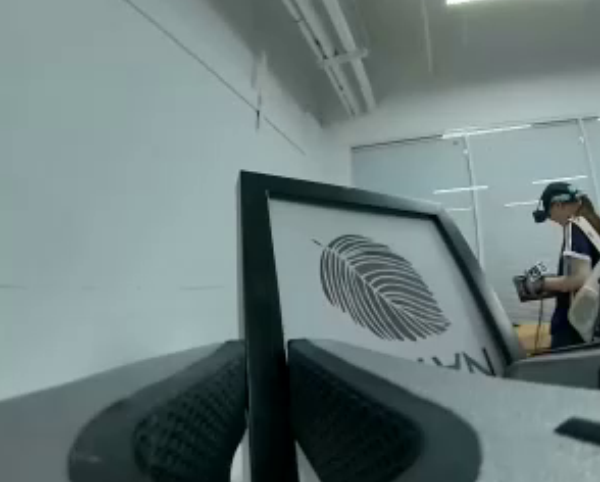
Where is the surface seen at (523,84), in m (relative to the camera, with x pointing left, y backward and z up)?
(-2.158, -2.400, 1.370)

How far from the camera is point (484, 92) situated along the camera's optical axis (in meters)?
2.53

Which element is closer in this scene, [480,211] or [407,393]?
[407,393]

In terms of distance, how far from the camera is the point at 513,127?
2458mm

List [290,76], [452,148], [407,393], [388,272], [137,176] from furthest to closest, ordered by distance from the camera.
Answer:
[452,148] > [290,76] > [137,176] > [388,272] > [407,393]

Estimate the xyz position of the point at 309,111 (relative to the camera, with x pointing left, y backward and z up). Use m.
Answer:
(-0.107, -2.775, 1.226)

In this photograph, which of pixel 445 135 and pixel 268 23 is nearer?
pixel 268 23

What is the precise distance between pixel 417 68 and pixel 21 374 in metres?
3.57

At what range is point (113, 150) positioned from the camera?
0.91m

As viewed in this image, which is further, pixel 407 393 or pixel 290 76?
pixel 290 76

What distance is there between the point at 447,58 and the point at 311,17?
5.787 ft

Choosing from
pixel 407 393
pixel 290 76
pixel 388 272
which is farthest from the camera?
pixel 290 76

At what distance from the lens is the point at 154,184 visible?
1.10 m

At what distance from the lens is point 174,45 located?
113.0 cm

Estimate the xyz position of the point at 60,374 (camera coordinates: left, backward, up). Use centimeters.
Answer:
(69.4, -74.7, -43.1)

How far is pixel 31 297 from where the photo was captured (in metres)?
0.68

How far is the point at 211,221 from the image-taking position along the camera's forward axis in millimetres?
1435

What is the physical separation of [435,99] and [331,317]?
319.7 centimetres

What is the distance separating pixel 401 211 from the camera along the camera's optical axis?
0.18 m

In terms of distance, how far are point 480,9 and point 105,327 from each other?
394.3cm

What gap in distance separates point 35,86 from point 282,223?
97.2 cm

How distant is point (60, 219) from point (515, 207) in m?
3.11

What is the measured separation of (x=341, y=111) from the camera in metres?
3.06
